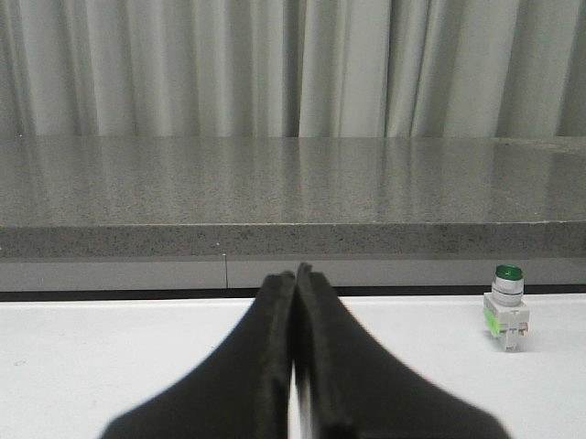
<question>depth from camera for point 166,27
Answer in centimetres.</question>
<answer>100.1</answer>
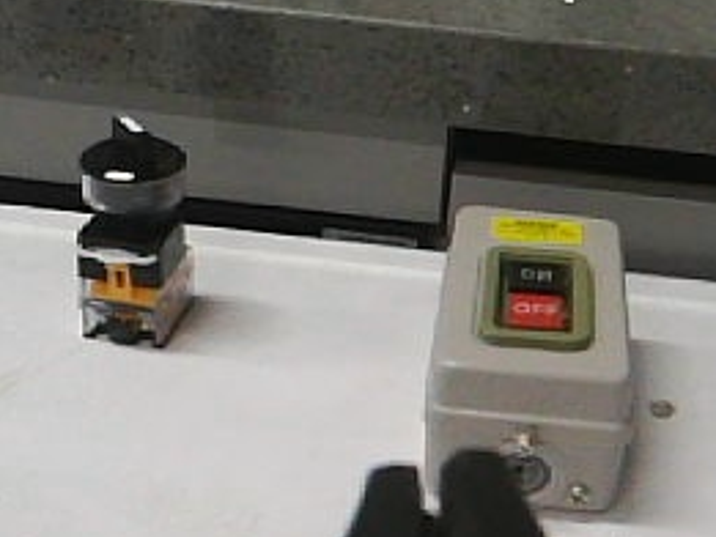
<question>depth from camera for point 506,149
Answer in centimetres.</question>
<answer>52.5</answer>
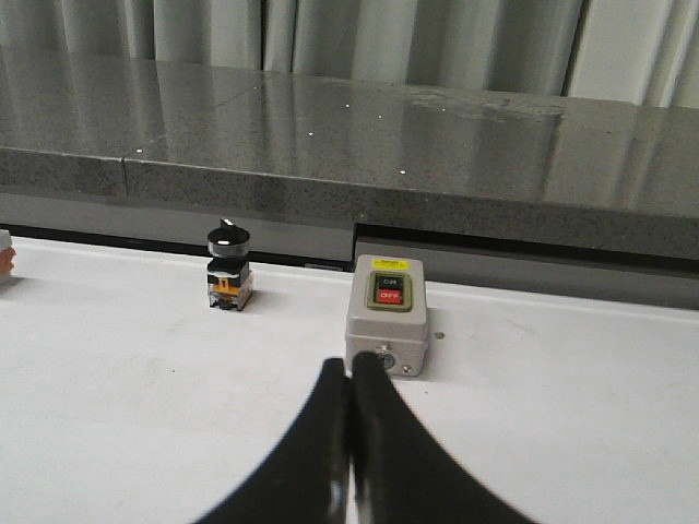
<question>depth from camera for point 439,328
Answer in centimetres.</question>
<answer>45.8</answer>
